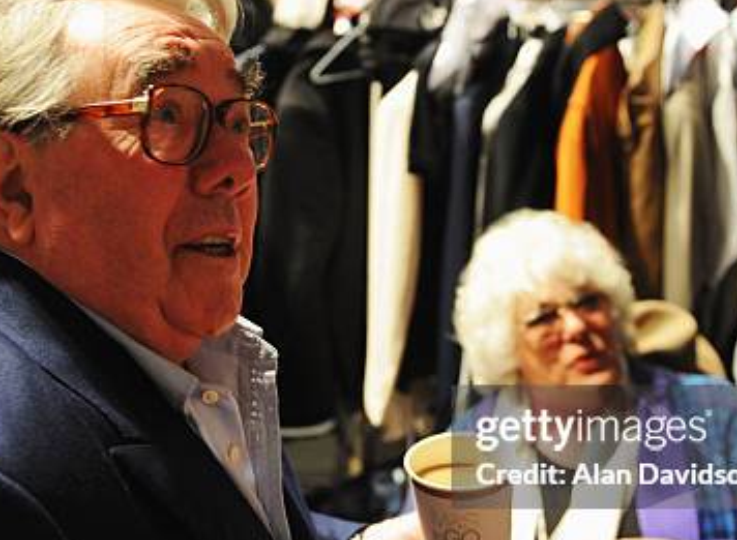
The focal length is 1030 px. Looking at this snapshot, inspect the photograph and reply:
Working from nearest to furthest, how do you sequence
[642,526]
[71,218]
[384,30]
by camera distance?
[71,218] → [642,526] → [384,30]

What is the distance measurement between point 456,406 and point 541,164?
0.71m

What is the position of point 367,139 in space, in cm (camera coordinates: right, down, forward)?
(0, -27, 217)

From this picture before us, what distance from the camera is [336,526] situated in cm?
117

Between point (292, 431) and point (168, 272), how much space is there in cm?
126

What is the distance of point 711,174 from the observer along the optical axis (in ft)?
6.17

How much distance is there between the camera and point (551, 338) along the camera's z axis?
144 centimetres

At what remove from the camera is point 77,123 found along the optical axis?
80 centimetres

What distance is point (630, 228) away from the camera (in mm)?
1900

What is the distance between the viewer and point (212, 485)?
2.66ft

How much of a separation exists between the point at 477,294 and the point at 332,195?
2.05 feet

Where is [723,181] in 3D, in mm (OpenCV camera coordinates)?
(630, -158, 1855)

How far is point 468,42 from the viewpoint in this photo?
6.63 feet

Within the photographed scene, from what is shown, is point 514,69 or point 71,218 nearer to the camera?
point 71,218

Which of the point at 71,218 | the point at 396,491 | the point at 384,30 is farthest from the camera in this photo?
the point at 384,30

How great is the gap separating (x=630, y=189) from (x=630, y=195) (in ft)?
0.04

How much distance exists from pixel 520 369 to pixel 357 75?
95 cm

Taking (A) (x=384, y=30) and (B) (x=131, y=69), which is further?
(A) (x=384, y=30)

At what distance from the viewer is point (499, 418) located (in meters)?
1.23

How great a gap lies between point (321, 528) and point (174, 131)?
533mm

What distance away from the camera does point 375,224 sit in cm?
210

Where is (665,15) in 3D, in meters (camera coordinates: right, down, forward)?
(0.56, -0.48, 1.98)

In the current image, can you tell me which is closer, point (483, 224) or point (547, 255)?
point (547, 255)
